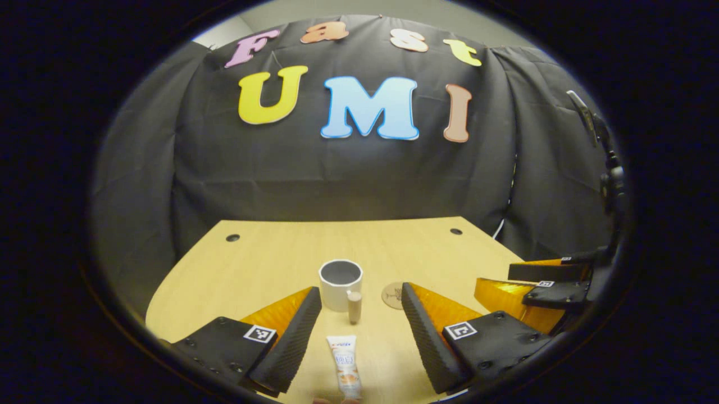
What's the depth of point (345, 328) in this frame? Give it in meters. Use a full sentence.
Seen from the camera, point (345, 328) lies at a depth of 0.260 m.
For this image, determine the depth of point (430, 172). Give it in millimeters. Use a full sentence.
The distance between the lens and point (430, 172) is 710 mm.
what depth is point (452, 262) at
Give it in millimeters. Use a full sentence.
The distance between the lens and point (452, 262) is 465 mm.
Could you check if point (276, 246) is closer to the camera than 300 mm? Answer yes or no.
No.
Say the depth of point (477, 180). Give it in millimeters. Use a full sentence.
Point (477, 180) appears at a camera distance of 676 mm.
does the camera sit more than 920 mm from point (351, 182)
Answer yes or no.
No.
